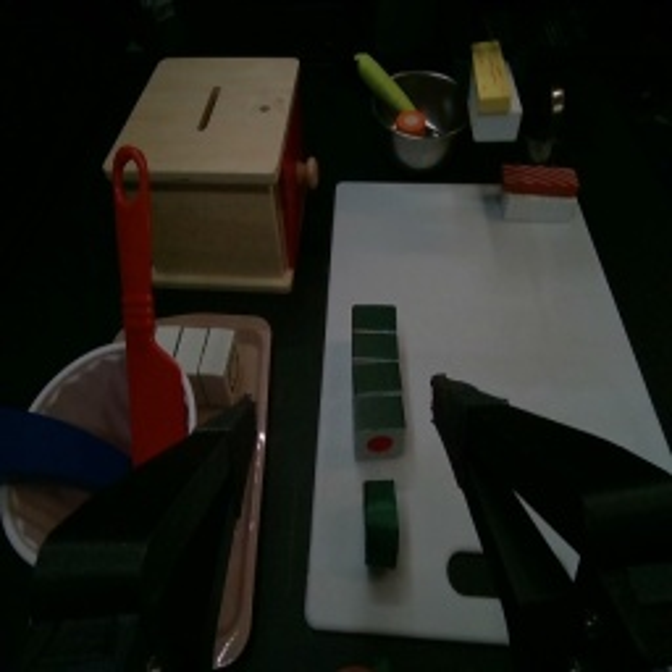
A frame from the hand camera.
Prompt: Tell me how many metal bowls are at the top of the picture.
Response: There is one metal bowl.

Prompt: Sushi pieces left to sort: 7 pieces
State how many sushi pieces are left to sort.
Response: There are 7 pieces left to sort.

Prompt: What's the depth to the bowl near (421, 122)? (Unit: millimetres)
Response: 364

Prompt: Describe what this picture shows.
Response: A dark tabletop holds a white cutting board with toy sushi pieces, a wooden box with a slot, a metal bowl, a tray and a container with utensils, with black gripper fingers in the foreground.

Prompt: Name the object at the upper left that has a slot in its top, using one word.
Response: Box

